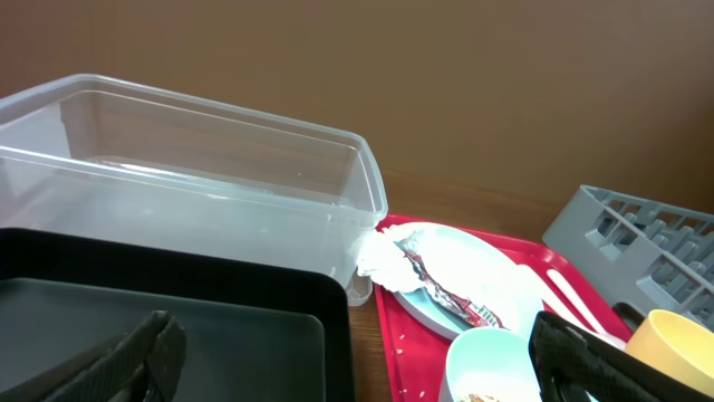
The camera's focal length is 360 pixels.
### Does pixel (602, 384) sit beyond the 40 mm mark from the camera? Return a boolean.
true

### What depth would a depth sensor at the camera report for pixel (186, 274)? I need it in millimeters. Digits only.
288

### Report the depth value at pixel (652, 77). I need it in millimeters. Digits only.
617

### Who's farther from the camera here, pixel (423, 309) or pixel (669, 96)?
pixel (669, 96)

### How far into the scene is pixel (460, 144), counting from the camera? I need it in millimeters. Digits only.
645

